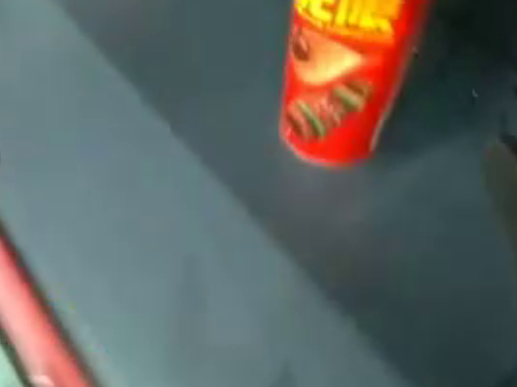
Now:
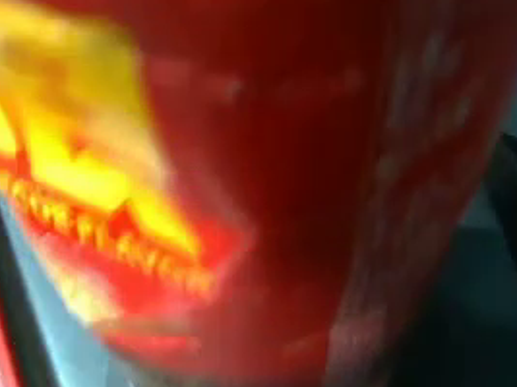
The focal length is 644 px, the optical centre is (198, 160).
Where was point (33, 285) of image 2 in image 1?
[43, 281]
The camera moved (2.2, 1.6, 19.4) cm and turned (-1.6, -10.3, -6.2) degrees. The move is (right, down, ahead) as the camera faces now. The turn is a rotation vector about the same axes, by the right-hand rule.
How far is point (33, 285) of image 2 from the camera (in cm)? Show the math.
Same point in image 1: (43, 281)
Lens distortion: small
With the camera's turn undone = (43, 281) rotated by (1.6, 10.3, 6.2) degrees = (151, 249)
Parallax in x = 151 − 33 = 118 px
Pixels from centre = 151 − 198 = -47 px
Depth = (focal length × move right − pixels from centre × move ahead) / parallax = (644 × 2.2 − (-47) × 19.4) / 118 = (1416.8 − (-911.8)) / 118 = 2328.6 / 118 = 19.7 cm
